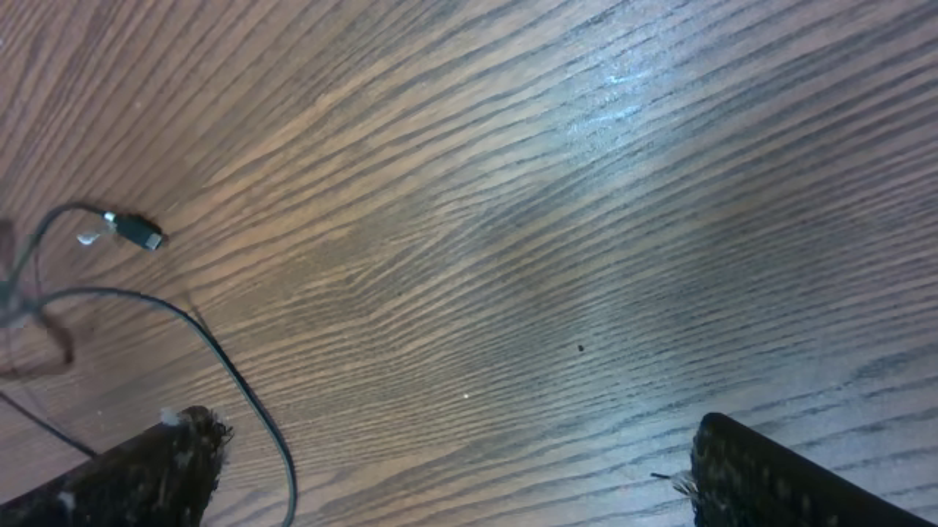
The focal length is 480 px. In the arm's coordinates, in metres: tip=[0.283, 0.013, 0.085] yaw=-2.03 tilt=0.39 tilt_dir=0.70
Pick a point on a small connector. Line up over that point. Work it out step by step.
Small connector: pixel (132, 226)
Where the gripper would land: (556, 289)
Error right in the image ≈ -0.235 m
Error up in the image ≈ 0.006 m
Image right, in the arm's axes = (cos(yaw), sin(yaw)) = (cos(-2.03), sin(-2.03)) = (-0.443, -0.896)
Image up, in the arm's axes = (-sin(yaw), cos(yaw)) = (0.896, -0.443)
Move = error right * image right + error up * image up = -0.235 * (-0.443, -0.896) + 0.006 * (0.896, -0.443) = (0.109, 0.208) m
Goal = tip + move = (0.283, 0.013) + (0.109, 0.208) = (0.392, 0.221) m
Distance to move = sqrt(0.109^2 + 0.208^2) = 0.235 m
Lined up to begin with (within 0.02 m)? 0.235 >= 0.02, so no
